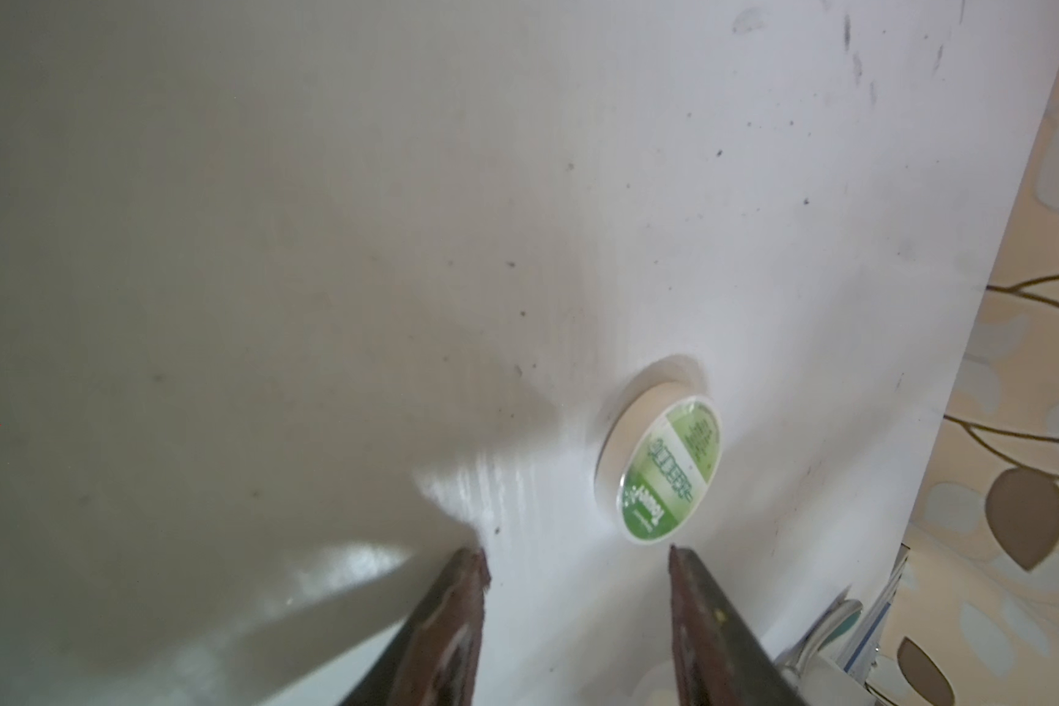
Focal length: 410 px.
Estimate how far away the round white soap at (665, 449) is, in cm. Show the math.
True size ~ 4.1 cm
Edges: (618, 528), (698, 394)
Apparent size = sqrt((698 - 618)**2 + (528 - 394)**2) = 156 px
Depth = focal length * true size / apparent size = 410 * 4.1 / 156 = 10.8 cm
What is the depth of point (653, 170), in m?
0.094
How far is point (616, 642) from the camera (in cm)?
14.6
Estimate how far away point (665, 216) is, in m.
0.100
